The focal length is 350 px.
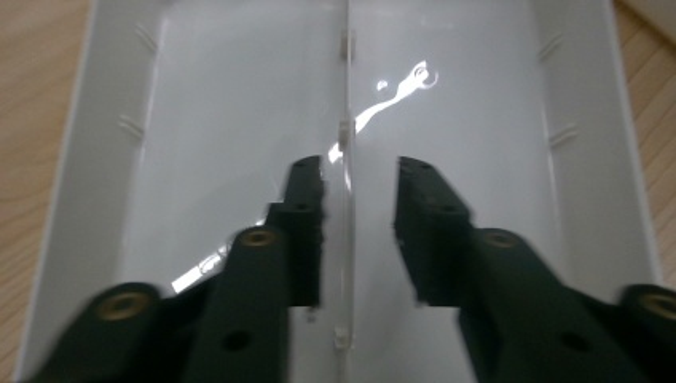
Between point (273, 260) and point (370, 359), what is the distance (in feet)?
0.250

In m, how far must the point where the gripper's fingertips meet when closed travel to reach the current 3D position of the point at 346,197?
0.024

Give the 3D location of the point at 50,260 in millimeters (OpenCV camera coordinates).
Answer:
(-94, 23, 113)

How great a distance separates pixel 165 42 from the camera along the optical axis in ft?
0.485

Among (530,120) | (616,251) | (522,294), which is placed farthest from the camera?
(530,120)

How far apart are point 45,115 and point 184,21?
6.8 centimetres

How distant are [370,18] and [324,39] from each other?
0.91 inches

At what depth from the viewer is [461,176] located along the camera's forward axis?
139 mm

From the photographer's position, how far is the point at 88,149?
124 mm

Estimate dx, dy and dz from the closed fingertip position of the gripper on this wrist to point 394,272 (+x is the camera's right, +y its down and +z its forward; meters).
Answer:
(0.012, 0.023, 0.017)

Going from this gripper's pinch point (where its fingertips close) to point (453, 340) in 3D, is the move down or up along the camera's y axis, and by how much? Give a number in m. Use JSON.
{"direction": "down", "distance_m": 0.046}

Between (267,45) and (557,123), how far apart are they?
12.7cm

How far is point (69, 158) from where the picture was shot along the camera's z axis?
0.119m

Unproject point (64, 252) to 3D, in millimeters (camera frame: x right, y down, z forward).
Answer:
(-93, 21, 116)

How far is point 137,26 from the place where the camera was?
0.467 feet

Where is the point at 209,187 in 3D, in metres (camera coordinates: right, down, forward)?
(-0.050, -0.002, 0.136)

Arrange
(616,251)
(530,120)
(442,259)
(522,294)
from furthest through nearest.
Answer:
(530,120) → (616,251) → (442,259) → (522,294)

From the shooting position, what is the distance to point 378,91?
0.145 meters

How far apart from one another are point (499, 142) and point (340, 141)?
66mm

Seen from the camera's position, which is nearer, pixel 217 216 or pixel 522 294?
pixel 522 294

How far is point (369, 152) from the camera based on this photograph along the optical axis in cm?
14.0

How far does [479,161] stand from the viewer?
14.0cm

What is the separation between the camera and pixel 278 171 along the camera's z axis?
0.137 metres

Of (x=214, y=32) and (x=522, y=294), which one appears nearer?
(x=522, y=294)

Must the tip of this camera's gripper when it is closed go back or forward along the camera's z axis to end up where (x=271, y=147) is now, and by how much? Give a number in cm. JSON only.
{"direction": "forward", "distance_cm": 2.6}

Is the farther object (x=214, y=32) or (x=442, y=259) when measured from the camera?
(x=214, y=32)

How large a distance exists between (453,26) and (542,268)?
0.125 m
